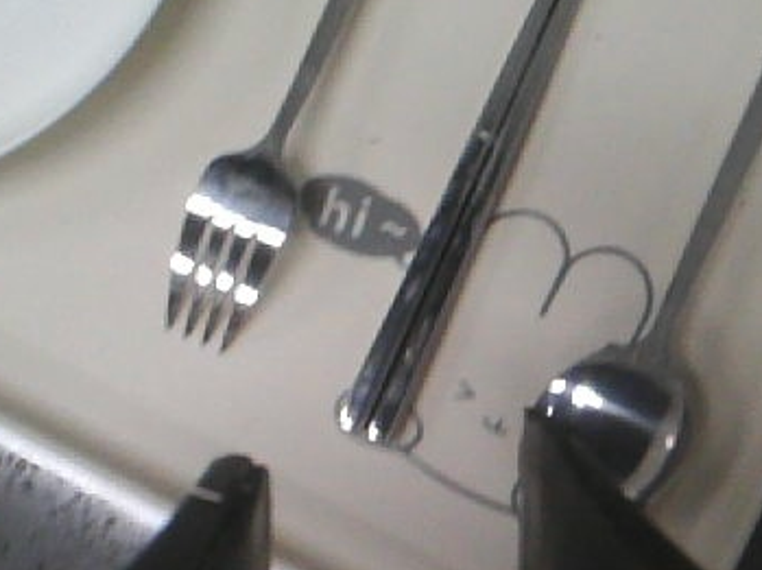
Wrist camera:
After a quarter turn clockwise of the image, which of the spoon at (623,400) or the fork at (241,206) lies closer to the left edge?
The spoon.

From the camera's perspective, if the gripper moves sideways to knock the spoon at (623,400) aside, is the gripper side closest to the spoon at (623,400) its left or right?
Right.

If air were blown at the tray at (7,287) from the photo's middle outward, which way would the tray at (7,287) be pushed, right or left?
Left.

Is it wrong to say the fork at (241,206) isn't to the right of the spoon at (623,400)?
No.

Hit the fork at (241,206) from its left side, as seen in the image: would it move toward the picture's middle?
Yes.

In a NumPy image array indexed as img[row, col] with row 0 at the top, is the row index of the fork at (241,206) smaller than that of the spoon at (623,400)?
Yes.

